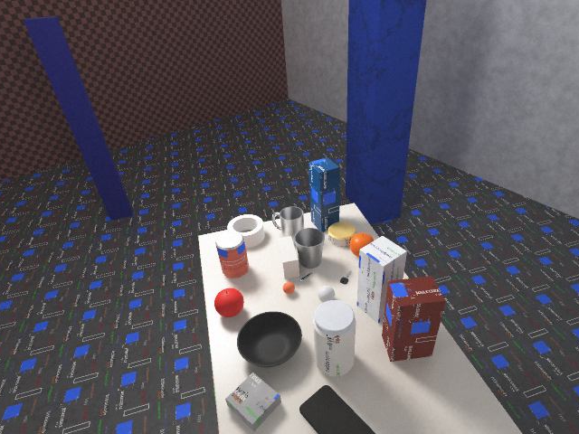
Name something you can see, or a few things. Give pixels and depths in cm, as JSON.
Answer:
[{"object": "can", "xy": [341, 233], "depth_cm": 110.7}, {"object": "box", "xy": [377, 273], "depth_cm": 79.9}, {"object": "mug", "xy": [289, 225], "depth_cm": 109.2}, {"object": "cup", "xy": [313, 253], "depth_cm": 100.6}]

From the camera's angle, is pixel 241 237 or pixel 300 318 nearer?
pixel 300 318

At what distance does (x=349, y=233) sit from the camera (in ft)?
3.62

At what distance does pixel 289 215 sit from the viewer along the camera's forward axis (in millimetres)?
1152

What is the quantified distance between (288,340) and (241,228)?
1.469 feet

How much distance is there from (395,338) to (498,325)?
149.1 cm

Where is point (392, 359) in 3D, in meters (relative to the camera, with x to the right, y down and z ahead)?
(0.219, 0.304, 0.792)

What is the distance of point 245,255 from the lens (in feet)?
3.36

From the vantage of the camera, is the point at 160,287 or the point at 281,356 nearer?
the point at 281,356

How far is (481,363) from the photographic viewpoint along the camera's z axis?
5.753 feet

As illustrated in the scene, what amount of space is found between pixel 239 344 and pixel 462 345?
145.1 centimetres

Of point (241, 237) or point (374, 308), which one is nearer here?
point (374, 308)

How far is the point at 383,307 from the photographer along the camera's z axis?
0.86 meters

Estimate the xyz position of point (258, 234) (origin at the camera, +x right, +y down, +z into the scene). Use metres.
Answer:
(-0.092, 0.053, 1.134)

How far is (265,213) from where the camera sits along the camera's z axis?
2892 millimetres

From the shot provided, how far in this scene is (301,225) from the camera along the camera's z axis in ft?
3.64

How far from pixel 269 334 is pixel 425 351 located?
34.9cm

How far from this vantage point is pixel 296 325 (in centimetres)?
85.5
